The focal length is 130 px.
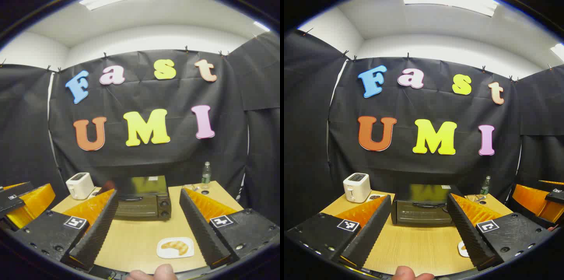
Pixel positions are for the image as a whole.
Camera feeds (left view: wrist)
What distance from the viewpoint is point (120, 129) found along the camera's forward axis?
3.191 feet

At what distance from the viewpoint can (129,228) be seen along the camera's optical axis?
1.503ft

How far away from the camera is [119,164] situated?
99.0 centimetres

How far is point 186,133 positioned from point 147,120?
1.063 ft

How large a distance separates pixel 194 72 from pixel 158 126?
676 millimetres

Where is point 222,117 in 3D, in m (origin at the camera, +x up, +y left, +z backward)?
(0.219, -0.694, -0.884)

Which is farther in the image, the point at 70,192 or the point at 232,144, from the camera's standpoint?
the point at 232,144

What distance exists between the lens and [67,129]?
3.043 feet

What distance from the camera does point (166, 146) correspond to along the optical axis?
945 mm

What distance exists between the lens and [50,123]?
859mm

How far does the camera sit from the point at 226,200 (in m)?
0.513

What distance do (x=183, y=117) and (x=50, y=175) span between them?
1216 mm

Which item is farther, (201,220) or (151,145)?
(151,145)

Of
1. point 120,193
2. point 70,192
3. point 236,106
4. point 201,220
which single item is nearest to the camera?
point 201,220

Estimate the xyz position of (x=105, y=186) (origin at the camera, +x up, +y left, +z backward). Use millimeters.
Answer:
(-271, 182, -582)

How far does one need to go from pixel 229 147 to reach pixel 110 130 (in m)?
1.027

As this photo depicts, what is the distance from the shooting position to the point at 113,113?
3.177 ft
